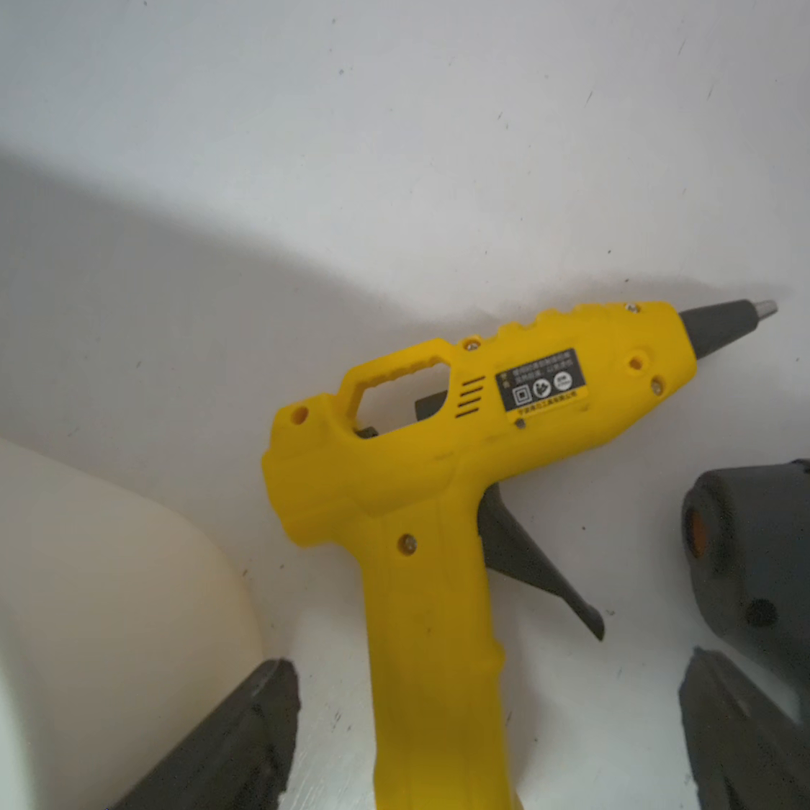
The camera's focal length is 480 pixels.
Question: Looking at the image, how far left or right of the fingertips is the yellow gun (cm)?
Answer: 2.2 centimetres to the right to line up with the yellow gun.

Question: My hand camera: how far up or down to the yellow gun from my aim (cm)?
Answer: Looks like 3.7 centimetres up.

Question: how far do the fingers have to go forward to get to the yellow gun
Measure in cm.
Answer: About 4.0 centimetres, forward only.

